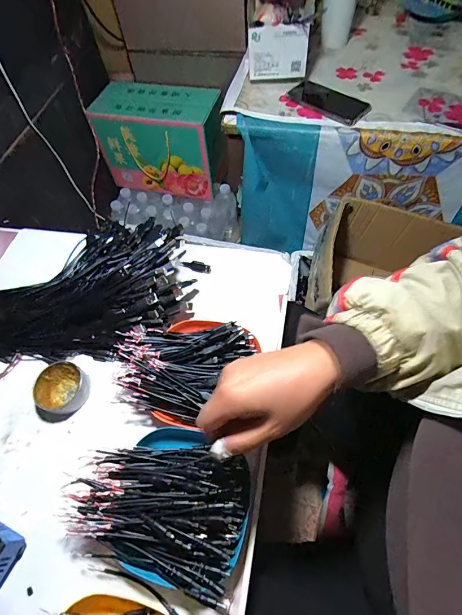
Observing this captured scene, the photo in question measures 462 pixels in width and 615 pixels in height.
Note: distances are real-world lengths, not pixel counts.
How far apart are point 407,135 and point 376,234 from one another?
205 mm

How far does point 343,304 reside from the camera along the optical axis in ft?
1.092

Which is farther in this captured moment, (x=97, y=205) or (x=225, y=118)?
(x=97, y=205)

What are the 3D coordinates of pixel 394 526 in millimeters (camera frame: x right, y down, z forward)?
(149, 200, 309)

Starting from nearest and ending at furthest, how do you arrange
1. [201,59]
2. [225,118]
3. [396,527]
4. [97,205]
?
[396,527] < [225,118] < [201,59] < [97,205]

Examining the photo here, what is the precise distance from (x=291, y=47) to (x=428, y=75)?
1.007ft

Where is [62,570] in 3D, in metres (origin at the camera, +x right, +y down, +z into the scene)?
(-0.176, 0.275, 0.356)

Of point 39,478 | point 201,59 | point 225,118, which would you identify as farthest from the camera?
point 201,59

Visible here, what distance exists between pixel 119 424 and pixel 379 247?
678mm

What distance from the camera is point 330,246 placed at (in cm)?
64.2

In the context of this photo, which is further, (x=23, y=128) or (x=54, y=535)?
(x=23, y=128)

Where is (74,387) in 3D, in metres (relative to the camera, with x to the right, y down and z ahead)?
(-0.211, 0.107, 0.456)

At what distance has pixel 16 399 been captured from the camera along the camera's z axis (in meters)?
0.453

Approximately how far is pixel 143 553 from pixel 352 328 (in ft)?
0.961

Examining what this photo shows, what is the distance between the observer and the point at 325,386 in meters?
0.270

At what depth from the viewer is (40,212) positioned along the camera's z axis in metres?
0.757

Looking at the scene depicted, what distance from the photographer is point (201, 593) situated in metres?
0.308

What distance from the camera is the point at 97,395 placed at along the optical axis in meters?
0.448

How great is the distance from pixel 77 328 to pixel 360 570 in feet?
1.651

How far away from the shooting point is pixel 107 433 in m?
0.422

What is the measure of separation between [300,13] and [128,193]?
0.632m

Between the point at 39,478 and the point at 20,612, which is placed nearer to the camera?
the point at 20,612

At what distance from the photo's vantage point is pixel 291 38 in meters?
0.645
